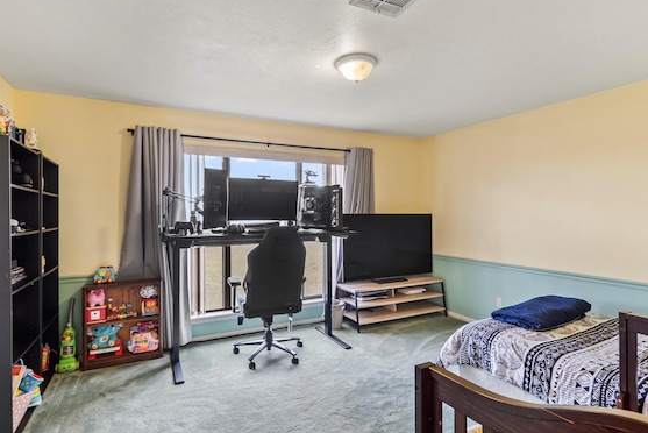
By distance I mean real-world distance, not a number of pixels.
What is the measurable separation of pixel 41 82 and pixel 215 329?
270 centimetres

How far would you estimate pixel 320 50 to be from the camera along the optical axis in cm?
218

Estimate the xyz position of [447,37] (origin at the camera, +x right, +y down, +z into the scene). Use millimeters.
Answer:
(735, -1068, 2041)

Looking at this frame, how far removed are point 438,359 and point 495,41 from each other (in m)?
2.42

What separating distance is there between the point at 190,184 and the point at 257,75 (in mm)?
1449

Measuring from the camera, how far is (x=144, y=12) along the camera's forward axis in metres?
1.74

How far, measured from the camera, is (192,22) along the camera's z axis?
6.05 ft

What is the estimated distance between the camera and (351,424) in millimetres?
2134

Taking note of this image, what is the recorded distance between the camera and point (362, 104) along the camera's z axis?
3.26 meters

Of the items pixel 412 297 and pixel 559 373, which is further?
pixel 412 297

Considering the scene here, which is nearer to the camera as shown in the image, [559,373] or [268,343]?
[559,373]

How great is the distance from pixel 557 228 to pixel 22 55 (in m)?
4.55

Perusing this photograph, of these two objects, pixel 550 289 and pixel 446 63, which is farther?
pixel 550 289

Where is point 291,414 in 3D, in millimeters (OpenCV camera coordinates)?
(-218, 1310, 2219)

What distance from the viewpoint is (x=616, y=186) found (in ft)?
9.62

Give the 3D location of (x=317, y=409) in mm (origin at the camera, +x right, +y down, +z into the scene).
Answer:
(-51, 1311, 2292)

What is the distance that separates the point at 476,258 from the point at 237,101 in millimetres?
3213

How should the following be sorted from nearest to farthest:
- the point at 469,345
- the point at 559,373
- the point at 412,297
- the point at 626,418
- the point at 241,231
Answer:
the point at 626,418
the point at 559,373
the point at 469,345
the point at 241,231
the point at 412,297

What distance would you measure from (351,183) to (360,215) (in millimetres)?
443

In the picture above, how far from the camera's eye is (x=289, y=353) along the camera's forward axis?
10.5ft

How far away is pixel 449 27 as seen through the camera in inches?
75.8

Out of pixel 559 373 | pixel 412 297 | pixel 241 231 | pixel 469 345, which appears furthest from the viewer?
pixel 412 297

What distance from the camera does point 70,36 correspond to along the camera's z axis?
6.45ft
